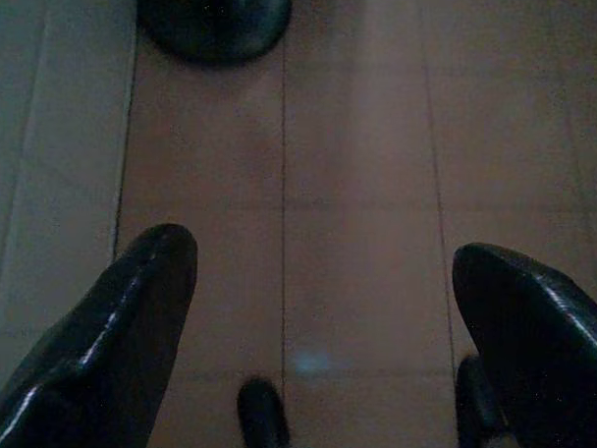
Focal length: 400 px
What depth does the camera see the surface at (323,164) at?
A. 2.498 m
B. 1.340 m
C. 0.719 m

C

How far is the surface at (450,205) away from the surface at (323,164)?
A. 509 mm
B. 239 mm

B

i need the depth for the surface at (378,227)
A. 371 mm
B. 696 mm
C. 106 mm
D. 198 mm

B

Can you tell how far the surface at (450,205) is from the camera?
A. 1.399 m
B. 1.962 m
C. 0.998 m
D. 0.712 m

D

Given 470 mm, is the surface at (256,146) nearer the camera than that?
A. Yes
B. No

B

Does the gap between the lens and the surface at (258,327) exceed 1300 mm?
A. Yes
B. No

B

